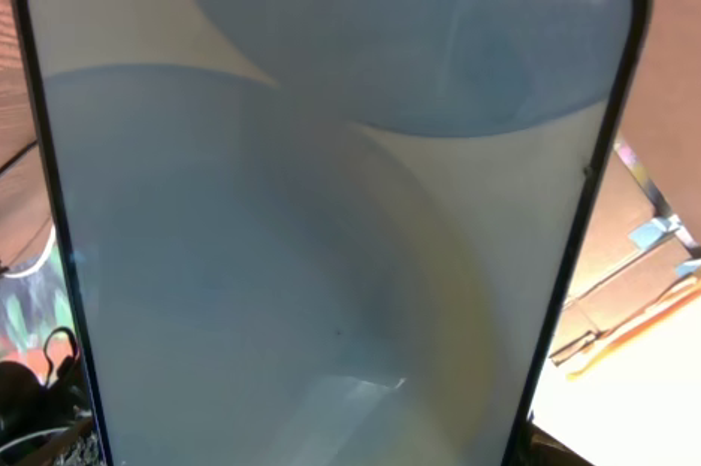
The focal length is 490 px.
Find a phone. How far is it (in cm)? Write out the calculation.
Pixel: (314, 269)
Endpoints: (65, 268), (571, 268)
Apparent size = 571 - 65 = 506 px
Physical size ≈ 7.4 cm
Depth = focal length × physical size / apparent size = 490 × 7.4 / 506 = 7.2 cm
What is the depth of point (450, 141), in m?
0.064
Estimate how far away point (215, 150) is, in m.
0.064
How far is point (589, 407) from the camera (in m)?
1.070
